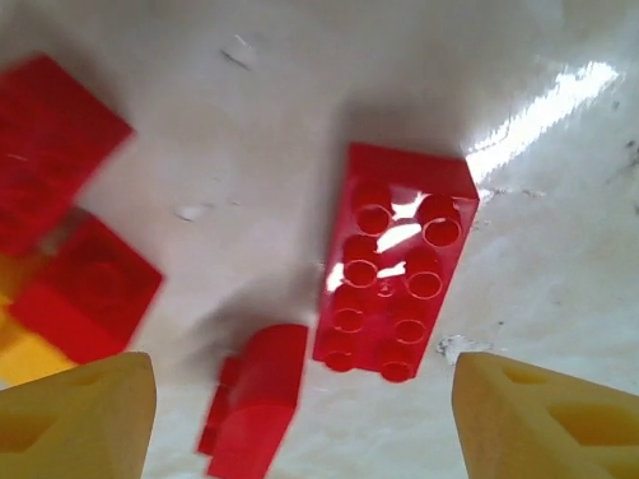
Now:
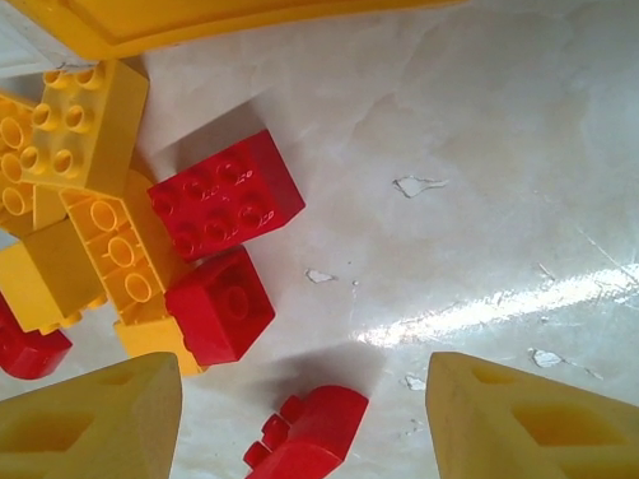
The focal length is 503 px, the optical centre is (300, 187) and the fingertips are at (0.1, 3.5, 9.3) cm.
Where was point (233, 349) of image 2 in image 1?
[115, 338]
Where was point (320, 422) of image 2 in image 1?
[262, 374]
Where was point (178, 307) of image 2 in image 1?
[34, 317]
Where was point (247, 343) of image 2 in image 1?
[132, 324]
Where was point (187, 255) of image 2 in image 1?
[11, 251]
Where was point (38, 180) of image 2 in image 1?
out of view
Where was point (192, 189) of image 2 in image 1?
out of view
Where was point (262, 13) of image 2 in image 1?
out of view
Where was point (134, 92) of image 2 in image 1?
out of view
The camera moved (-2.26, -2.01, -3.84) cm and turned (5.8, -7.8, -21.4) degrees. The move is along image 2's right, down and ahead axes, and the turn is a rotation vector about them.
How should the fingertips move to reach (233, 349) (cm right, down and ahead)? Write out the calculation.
Match in image 1: (115, 338)
Lens distortion: small
Without the rotation = (115, 338) rotated by (-5.8, 7.8, 21.4) degrees = (134, 320)
Parallax in x = 134 - 233 = -99 px
Pixels from centre = 134 - 300 = -166 px
Depth = (focal length × move right - pixels from centre × move ahead) / parallax = (503 × (-2.26) - (-166) × (-3.84)) / (-99) = (-1136.78 - 637.44) / (-99) = -1774.22 / (-99) = 17.9 cm
Right of the camera = (x - centre x) × depth / focal length = (233 - 300) × 17.9 / 503 = -2.4 cm
Down from the camera = (y - centre y) × depth / focal length = (349 - 187) × 17.9 / 503 = 5.8 cm
Offset = (right, down, depth) - fingertips = (-2.4, 5.8, 17.9) - (0.1, 3.5, 9.3) = (-2.5, 2.3, 8.6) cm
Between the fingers? no
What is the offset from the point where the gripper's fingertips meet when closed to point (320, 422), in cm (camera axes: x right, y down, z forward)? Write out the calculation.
Match in image 1: (262, 374)
Lens distortion: small
Without the rotation = (262, 374) rotated by (-5.8, 7.8, 21.4) degrees = (252, 416)
Parallax in x = 252 - 320 = -68 px
Pixels from centre = 252 - 300 = -48 px
Depth = (focal length × move right - pixels from centre × move ahead) / parallax = (503 × (-2.26) - (-48) × (-3.84)) / (-68) = (-1136.78 - 184.32) / (-68) = -1321.1 / (-68) = 19.4 cm
Right of the camera = (x - centre x) × depth / focal length = (320 - 300) × 19.4 / 503 = 0.8 cm
Down from the camera = (y - centre y) × depth / focal length = (422 - 187) × 19.4 / 503 = 9.1 cm
Offset = (right, down, depth) - fingertips = (0.8, 9.1, 19.4) - (0.1, 3.5, 9.3) = (0.7, 5.6, 10.1) cm
Between the fingers? no
